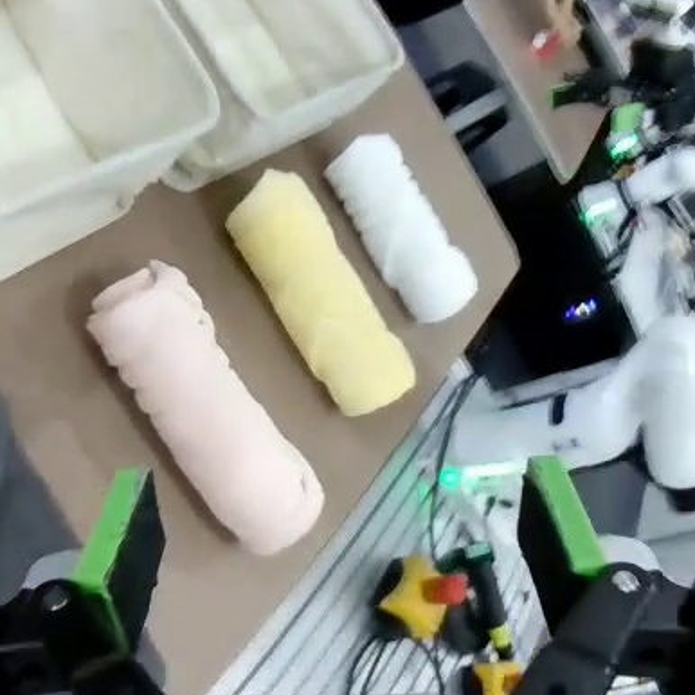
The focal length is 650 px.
Operator: From this photo, how wide is the towel at pixel (281, 229)?
Robot: 7.3 cm
Operator: Determine the length of the towel at pixel (281, 229).
Robot: It's 21.4 cm long.
